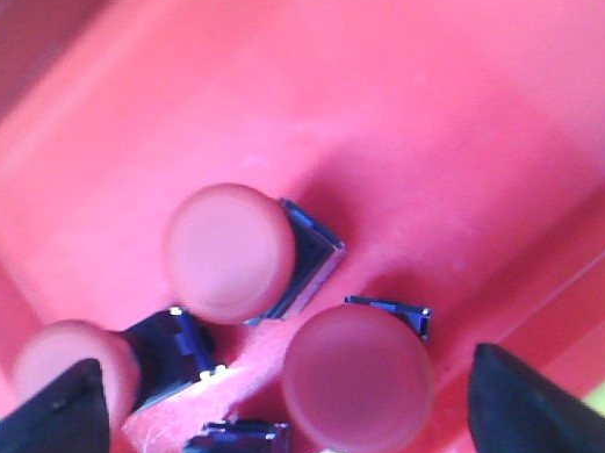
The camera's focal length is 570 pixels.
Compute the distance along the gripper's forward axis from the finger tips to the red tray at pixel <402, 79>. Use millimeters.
Counting only the direction the gripper points, the red tray at pixel <402, 79> is ahead of the jaw tips by 136 mm.
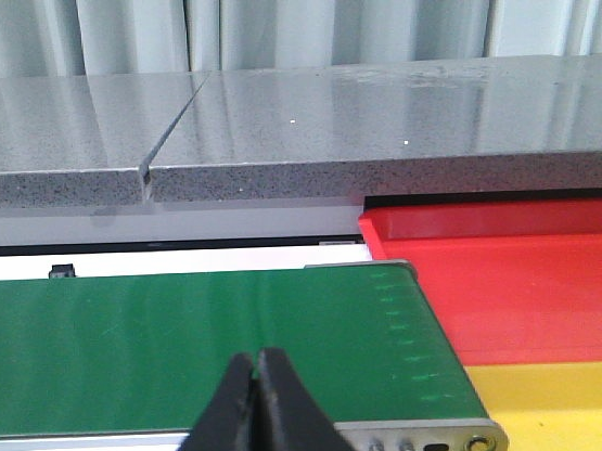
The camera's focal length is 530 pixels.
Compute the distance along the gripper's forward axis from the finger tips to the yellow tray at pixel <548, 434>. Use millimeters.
Counting only the direction the gripper points, the yellow tray at pixel <548, 434> is ahead of the jaw tips by 169 mm.
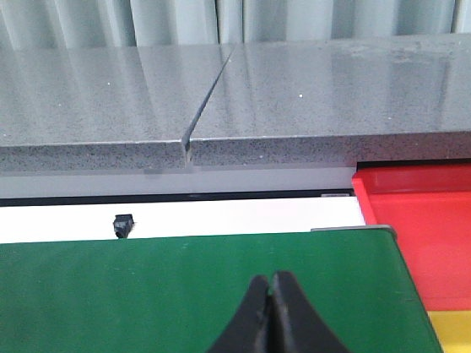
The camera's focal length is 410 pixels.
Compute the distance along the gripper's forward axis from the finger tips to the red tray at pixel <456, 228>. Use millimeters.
Counting only the direction the gripper points, the red tray at pixel <456, 228> is ahead of the jaw tips by 354 mm.
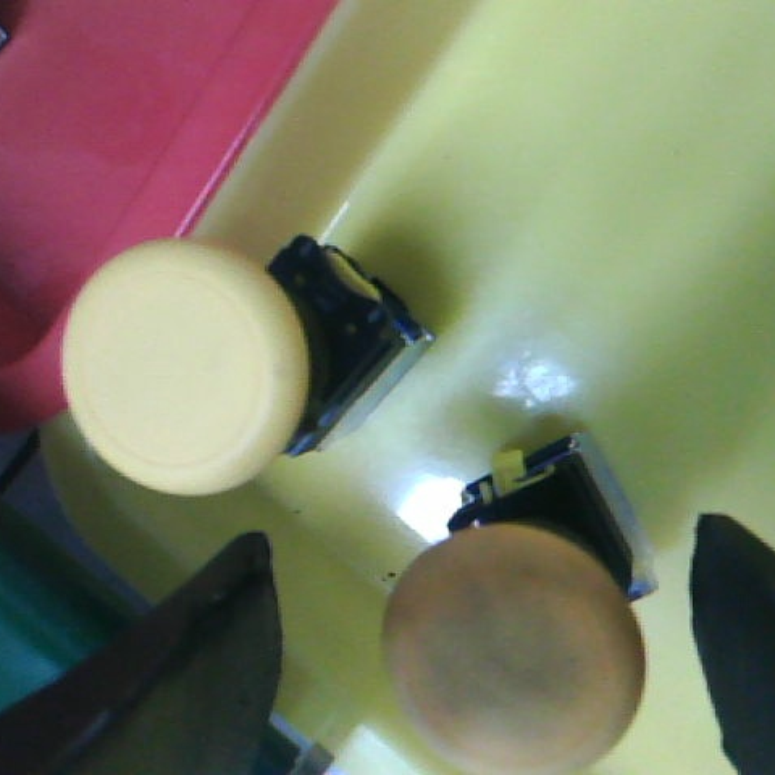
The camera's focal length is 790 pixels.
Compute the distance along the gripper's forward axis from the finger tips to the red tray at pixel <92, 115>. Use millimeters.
Counting only the direction the gripper points, the red tray at pixel <92, 115> is ahead of the jaw tips by 112 mm.
